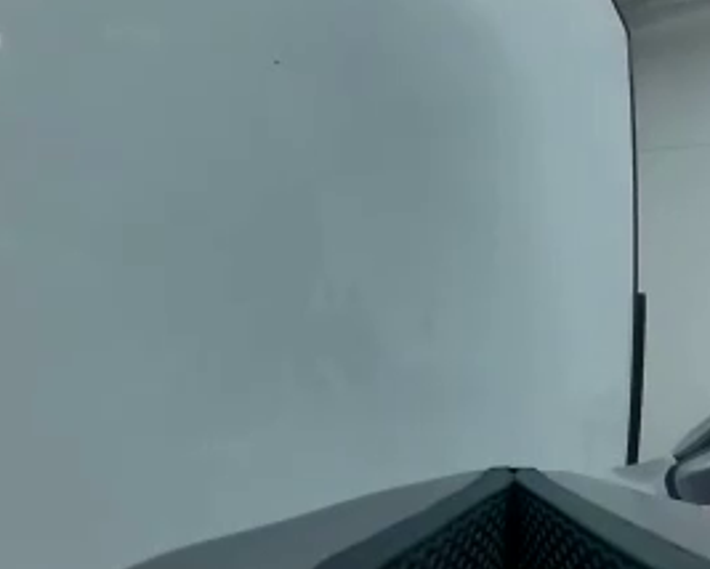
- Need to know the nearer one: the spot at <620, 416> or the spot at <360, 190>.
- the spot at <360, 190>
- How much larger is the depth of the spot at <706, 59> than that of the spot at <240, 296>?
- 1.278 m
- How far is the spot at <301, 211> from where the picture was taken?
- 0.193 m
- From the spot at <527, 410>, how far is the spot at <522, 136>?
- 0.250 m
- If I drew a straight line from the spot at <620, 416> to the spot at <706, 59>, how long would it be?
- 2.284 m
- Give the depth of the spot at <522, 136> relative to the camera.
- 0.321 m
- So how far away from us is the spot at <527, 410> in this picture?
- 0.329 m
